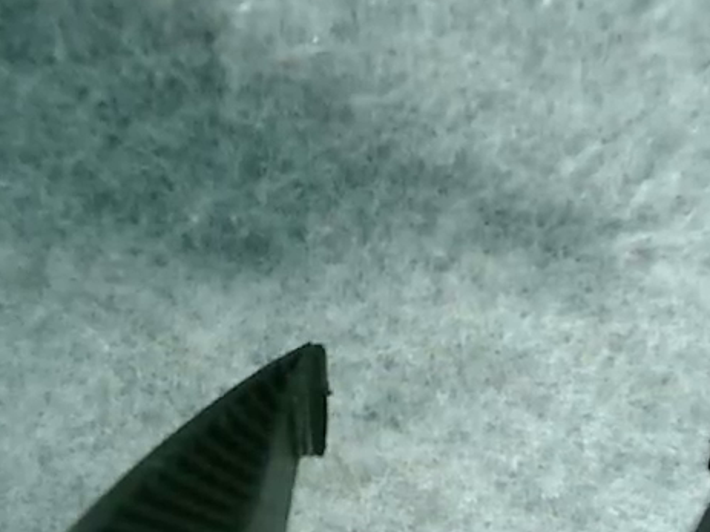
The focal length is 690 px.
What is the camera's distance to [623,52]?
0.128 meters

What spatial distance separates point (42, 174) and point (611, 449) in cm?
13.2

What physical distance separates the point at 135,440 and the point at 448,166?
8.9 cm

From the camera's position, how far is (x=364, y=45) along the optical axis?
13.0cm

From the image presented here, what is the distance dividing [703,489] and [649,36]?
3.88 inches

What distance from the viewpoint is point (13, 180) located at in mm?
141

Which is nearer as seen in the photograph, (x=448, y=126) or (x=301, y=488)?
(x=448, y=126)

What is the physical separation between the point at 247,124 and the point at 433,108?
36mm

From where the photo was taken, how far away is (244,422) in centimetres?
10.3

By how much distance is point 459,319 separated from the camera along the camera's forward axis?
144 mm

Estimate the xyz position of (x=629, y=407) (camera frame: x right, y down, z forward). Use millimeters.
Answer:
(59, 30, 148)

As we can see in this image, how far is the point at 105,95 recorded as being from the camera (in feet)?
0.444

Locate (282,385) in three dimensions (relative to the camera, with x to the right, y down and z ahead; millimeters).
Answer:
(-11, 19, 110)

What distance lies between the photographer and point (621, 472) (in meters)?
0.152

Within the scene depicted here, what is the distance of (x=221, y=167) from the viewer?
13.8cm

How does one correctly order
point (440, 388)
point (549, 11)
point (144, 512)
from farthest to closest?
point (440, 388) → point (549, 11) → point (144, 512)

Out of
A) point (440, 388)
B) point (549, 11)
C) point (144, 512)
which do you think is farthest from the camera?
point (440, 388)

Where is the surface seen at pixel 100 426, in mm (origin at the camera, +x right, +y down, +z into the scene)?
(-54, 34, 154)

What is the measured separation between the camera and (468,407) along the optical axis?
0.149 m

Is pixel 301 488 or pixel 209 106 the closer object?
pixel 209 106

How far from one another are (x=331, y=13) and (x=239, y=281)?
0.057 meters

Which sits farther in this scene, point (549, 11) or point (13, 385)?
point (13, 385)

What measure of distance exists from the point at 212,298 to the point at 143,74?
0.046 meters
